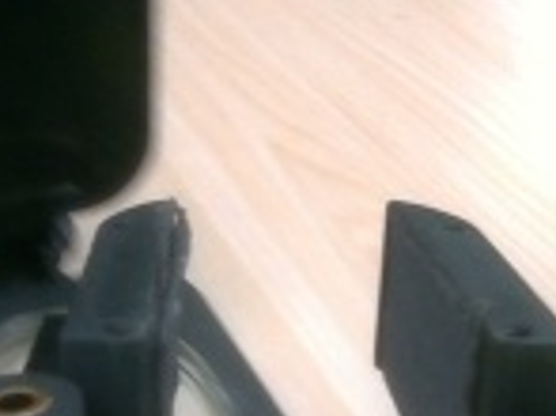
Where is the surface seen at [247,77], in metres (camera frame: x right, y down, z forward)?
(-0.017, -0.068, 0.433)

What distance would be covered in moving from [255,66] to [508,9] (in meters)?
0.205

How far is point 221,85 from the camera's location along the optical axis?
42.2cm

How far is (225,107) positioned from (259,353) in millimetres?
155

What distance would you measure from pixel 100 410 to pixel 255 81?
1.214 feet

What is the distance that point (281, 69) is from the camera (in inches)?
17.55

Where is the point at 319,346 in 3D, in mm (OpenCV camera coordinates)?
(14, 50, 298)

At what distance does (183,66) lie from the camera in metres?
0.431

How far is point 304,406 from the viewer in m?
0.276

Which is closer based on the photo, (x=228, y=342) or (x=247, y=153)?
(x=228, y=342)

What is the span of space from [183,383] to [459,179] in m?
0.250

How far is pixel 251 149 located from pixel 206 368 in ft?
0.726

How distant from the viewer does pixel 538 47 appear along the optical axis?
52.0cm

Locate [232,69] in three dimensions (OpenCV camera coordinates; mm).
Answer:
(-25, -73, 437)

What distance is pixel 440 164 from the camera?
402 millimetres

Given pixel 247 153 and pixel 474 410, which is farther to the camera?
pixel 247 153

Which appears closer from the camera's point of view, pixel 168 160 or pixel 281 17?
pixel 168 160

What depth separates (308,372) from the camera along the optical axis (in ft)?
0.942

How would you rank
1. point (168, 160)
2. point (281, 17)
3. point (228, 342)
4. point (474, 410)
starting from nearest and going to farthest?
1. point (474, 410)
2. point (228, 342)
3. point (168, 160)
4. point (281, 17)

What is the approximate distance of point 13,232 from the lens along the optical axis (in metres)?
0.168

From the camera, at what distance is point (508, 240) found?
365 millimetres

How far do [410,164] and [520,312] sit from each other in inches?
12.74

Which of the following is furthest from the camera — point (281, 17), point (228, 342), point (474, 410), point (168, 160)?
point (281, 17)
